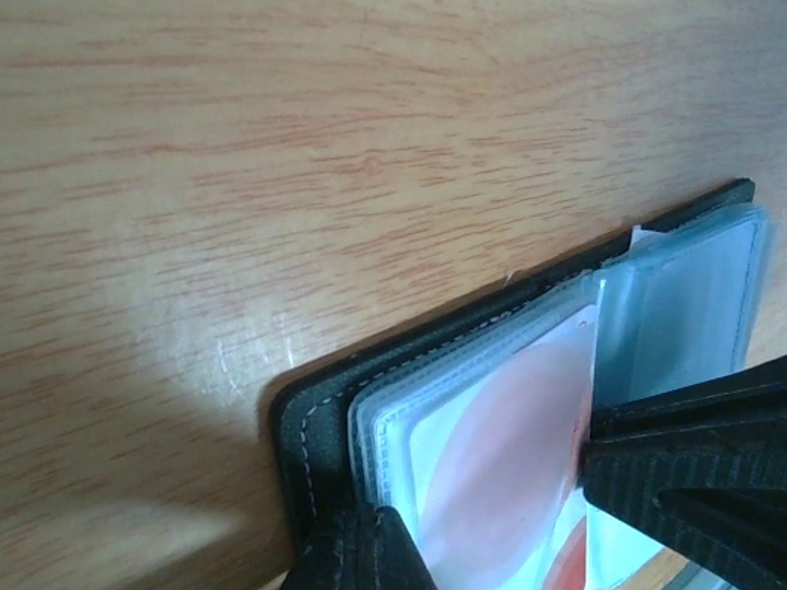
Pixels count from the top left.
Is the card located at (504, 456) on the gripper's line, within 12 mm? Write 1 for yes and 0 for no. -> 0
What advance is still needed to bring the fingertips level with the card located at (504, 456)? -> 18 mm or so.
